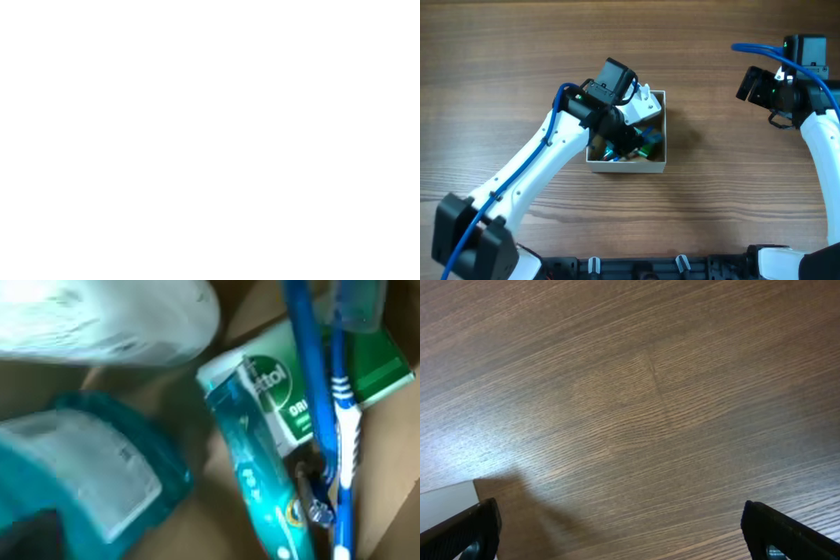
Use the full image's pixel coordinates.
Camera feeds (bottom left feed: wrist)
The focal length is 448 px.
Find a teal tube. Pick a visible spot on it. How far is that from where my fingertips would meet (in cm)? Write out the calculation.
Where the fingertips would meet: at (272, 532), depth ≈ 9.5 cm
Teal tube: at (265, 490), depth ≈ 19.7 cm
Ahead = object depth - fingertip depth = 19.7 - 9.5 = 10.2 cm
Right of the fingertips ≈ -0.4 cm
Down from the fingertips ≈ 1.7 cm
Distance = sqrt(ahead^2 + right^2 + down^2) = sqrt(10.2^2 + (-0.4)^2 + 1.7^2) = 10.3 cm
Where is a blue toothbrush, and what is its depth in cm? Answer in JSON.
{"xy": [346, 431], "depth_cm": 19.7}
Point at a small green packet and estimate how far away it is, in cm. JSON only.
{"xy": [379, 370], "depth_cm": 20.1}
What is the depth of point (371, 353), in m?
0.20
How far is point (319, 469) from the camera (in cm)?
21.3
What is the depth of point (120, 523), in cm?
15.2
